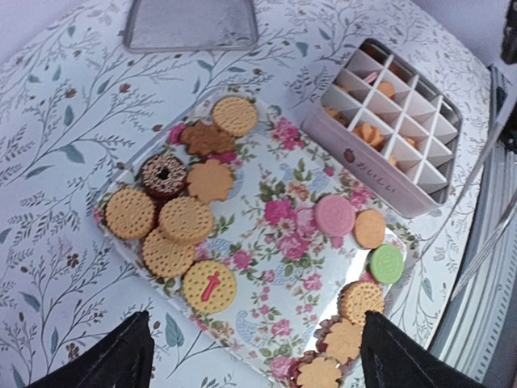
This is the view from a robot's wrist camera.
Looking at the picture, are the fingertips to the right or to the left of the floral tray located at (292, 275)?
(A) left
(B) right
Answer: (A) left
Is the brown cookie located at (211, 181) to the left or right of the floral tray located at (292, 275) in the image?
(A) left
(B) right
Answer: (A) left
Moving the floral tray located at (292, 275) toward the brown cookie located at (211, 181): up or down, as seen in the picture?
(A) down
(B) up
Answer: (B) up
